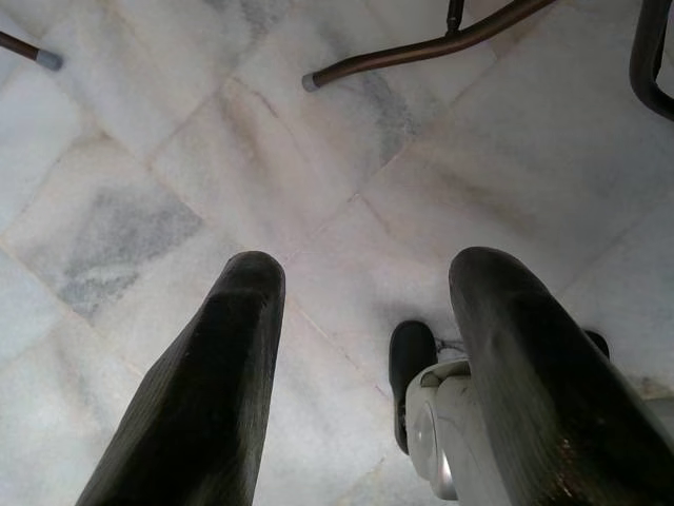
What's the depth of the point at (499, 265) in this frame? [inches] 3.8in
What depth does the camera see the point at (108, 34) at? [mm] 661mm
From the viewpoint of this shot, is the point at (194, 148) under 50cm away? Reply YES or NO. NO
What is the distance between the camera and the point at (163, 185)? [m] 0.655m
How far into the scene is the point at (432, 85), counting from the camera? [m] 0.639m
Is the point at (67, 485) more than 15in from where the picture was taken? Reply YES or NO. YES
